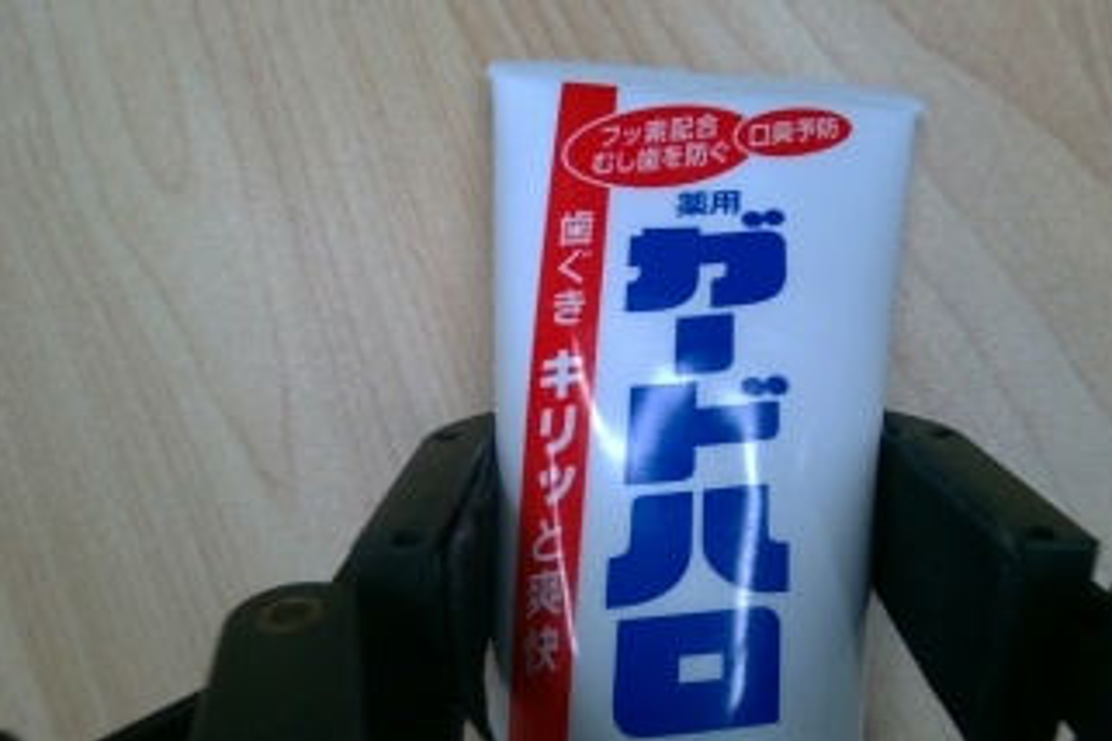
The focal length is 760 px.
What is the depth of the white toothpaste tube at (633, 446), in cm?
8.5
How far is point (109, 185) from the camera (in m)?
0.114
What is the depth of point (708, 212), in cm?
8.2
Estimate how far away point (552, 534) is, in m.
0.080
